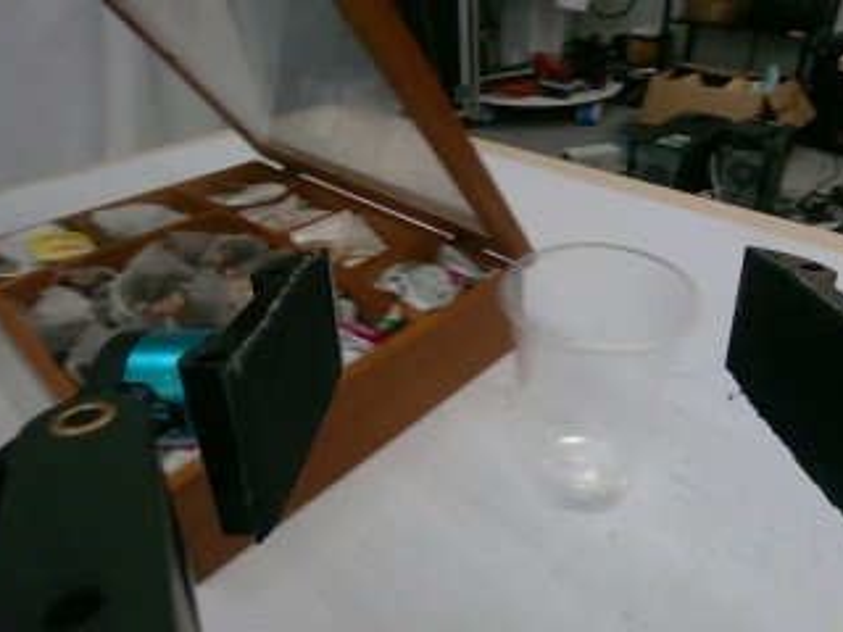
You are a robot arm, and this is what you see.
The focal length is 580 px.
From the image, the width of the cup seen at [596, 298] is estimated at 5.3 centimeters.
